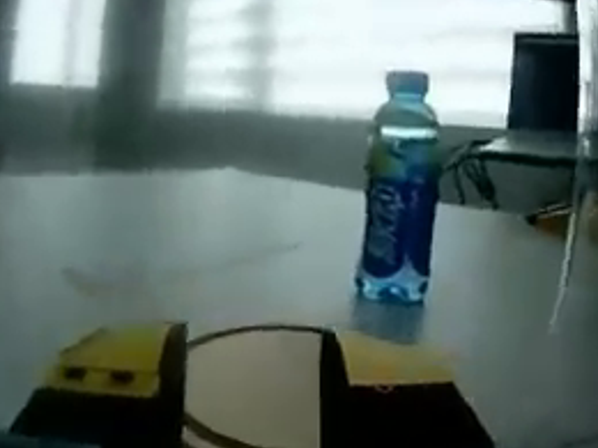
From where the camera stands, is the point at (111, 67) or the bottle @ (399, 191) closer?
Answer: the bottle @ (399, 191)
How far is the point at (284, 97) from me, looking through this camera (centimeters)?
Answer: 183.6 centimeters
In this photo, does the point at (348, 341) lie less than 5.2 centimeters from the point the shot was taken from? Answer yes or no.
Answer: no
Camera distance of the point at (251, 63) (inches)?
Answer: 75.3 inches
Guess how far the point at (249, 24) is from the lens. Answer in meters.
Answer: 1.894 meters
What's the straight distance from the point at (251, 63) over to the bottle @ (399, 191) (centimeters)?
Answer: 164.4 centimeters
